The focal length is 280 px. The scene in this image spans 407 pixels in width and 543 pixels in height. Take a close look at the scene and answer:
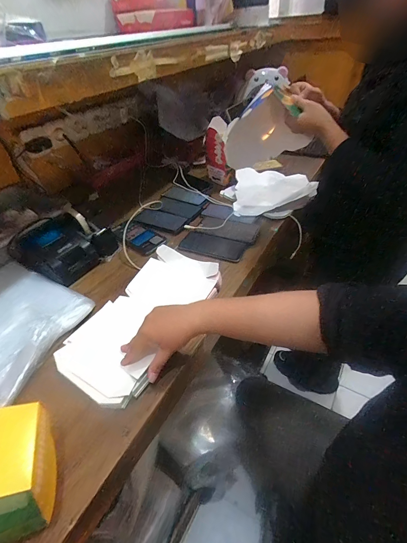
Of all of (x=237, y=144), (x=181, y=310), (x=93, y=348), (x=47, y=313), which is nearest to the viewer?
(x=181, y=310)

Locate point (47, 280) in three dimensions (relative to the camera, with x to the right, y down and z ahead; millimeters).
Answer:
(-357, 22, 643)

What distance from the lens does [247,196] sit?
960 mm

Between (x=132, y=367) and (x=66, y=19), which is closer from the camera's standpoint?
(x=132, y=367)

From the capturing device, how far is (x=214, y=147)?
880 millimetres

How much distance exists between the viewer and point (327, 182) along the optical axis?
2.494 feet

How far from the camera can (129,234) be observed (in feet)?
2.467

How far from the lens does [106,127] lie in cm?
89.3

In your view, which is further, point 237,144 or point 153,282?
point 237,144

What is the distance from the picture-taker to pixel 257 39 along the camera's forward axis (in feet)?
3.492

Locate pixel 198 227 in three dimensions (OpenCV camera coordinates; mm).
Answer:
(-15, -122, 776)

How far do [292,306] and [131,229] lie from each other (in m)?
0.512

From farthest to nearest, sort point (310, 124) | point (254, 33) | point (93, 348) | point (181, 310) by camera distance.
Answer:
point (254, 33), point (310, 124), point (93, 348), point (181, 310)

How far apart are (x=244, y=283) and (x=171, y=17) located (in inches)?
42.47

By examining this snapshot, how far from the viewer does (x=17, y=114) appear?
0.778 metres

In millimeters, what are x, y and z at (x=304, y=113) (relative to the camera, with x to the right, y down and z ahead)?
(216, -338, 602)

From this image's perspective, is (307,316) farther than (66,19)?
No

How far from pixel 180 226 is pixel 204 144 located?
0.333m

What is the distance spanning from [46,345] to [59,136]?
2.219 ft

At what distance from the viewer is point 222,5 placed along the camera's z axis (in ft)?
3.082

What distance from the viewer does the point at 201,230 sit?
0.760m

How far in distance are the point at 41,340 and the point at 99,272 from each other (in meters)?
0.212

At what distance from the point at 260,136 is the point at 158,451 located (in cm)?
96.5
